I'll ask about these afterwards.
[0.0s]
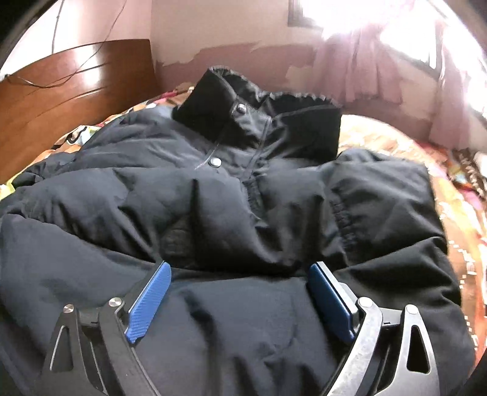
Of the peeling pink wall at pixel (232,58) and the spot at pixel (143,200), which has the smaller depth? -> In the comparison between the peeling pink wall at pixel (232,58) and the spot at pixel (143,200), the closer to the camera is the spot at pixel (143,200).
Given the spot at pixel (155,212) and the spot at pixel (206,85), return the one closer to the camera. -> Looking at the spot at pixel (155,212) and the spot at pixel (206,85), what sits nearer the lens is the spot at pixel (155,212).
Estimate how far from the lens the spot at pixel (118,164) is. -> In this image, the depth of the spot at pixel (118,164) is roughly 0.167 meters.
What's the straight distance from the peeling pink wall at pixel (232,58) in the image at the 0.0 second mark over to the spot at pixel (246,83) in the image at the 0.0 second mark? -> The estimated distance from the spot at pixel (246,83) in the image at the 0.0 second mark to the peeling pink wall at pixel (232,58) in the image at the 0.0 second mark is 0.807 meters.
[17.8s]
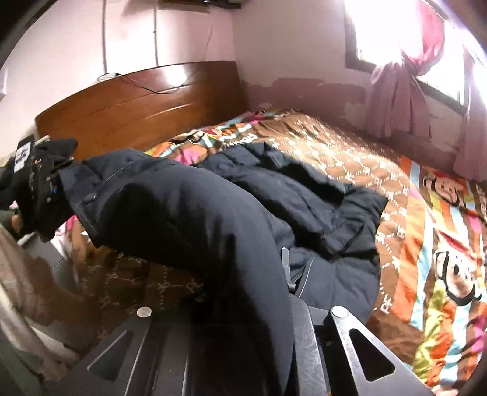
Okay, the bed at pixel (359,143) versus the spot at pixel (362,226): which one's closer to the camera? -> Looking at the bed at pixel (359,143) and the spot at pixel (362,226), the camera sits closer to the spot at pixel (362,226).
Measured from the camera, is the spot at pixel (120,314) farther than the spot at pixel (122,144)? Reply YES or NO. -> NO
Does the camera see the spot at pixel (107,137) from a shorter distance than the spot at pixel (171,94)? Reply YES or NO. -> YES
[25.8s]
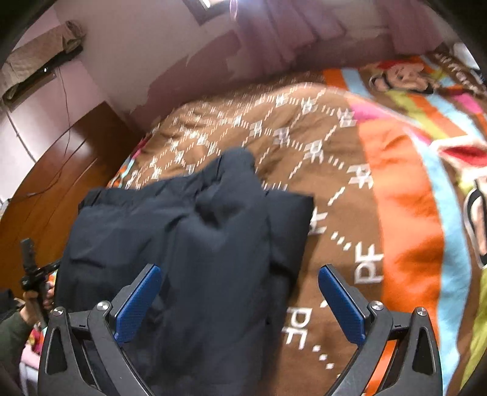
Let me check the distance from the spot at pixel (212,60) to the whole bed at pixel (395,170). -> The spot at pixel (212,60) and the whole bed at pixel (395,170) sit about 1.004 meters from each other.
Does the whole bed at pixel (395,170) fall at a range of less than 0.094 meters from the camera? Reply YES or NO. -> NO
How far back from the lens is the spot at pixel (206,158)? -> Relative to the camera, the spot at pixel (206,158) sits at a depth of 0.376 meters.
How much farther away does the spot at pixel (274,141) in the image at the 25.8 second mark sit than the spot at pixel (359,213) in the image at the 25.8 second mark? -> Behind the spot at pixel (359,213) in the image at the 25.8 second mark, at a greater camera distance, sits the spot at pixel (274,141) in the image at the 25.8 second mark, by 0.131 meters.
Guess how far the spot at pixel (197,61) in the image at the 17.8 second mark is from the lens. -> The spot at pixel (197,61) in the image at the 17.8 second mark lies at roughly 0.947 meters from the camera.
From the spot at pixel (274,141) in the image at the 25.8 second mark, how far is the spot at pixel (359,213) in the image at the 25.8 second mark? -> The distance from the spot at pixel (274,141) in the image at the 25.8 second mark to the spot at pixel (359,213) in the image at the 25.8 second mark is 0.182 meters.
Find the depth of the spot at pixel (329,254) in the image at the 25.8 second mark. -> The spot at pixel (329,254) in the image at the 25.8 second mark lies at roughly 0.146 meters from the camera.
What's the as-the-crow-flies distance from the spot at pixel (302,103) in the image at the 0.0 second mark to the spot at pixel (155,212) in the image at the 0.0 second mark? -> Straight-line distance, the spot at pixel (302,103) in the image at the 0.0 second mark to the spot at pixel (155,212) in the image at the 0.0 second mark: 0.267 meters.
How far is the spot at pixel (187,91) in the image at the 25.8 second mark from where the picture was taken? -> The spot at pixel (187,91) in the image at the 25.8 second mark sits 0.913 meters from the camera.
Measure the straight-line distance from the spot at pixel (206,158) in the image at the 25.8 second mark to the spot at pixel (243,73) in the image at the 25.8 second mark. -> As the crow flies, the spot at pixel (206,158) in the image at the 25.8 second mark to the spot at pixel (243,73) in the image at the 25.8 second mark is 0.720 meters.
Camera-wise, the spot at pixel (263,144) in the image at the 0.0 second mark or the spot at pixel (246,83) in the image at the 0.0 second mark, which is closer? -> Of the spot at pixel (263,144) in the image at the 0.0 second mark and the spot at pixel (246,83) in the image at the 0.0 second mark, nearest the camera position is the spot at pixel (263,144) in the image at the 0.0 second mark.
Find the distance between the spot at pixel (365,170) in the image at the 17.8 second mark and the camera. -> Seen from the camera, the spot at pixel (365,170) in the image at the 17.8 second mark lies at a depth of 0.534 meters.
